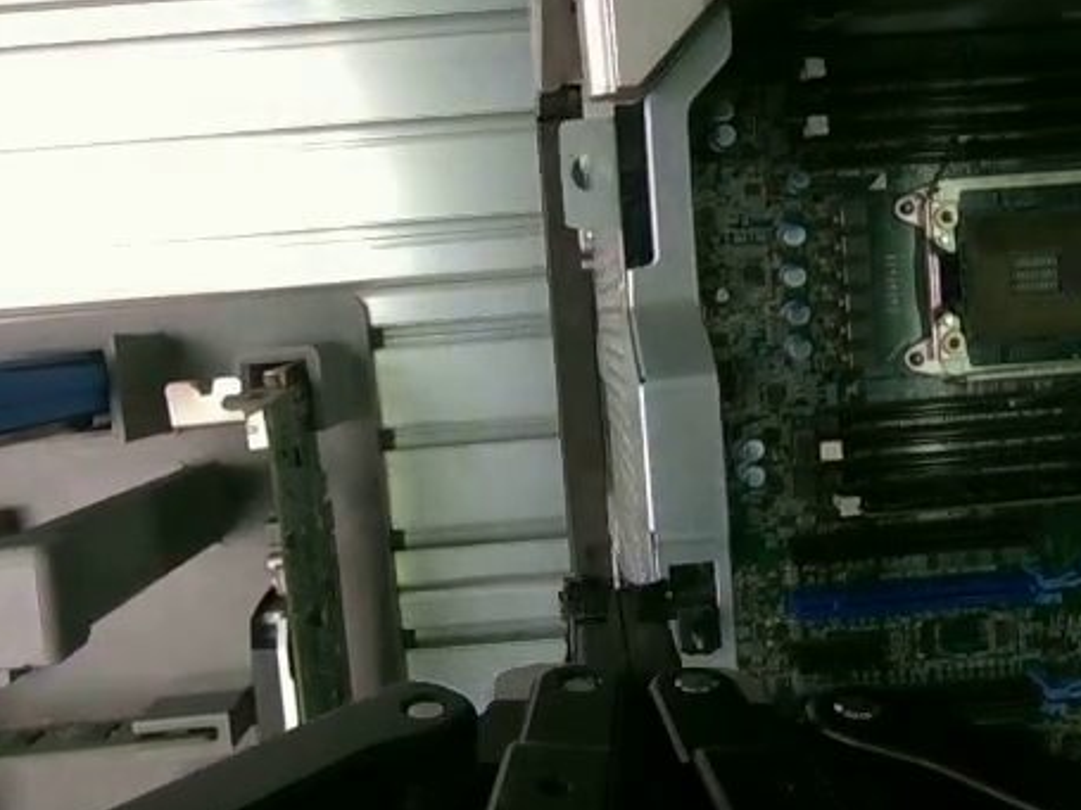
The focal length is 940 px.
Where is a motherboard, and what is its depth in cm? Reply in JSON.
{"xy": [1013, 267], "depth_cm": 34.7}
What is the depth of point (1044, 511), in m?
0.350
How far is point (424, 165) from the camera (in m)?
0.362
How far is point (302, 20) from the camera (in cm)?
35.9
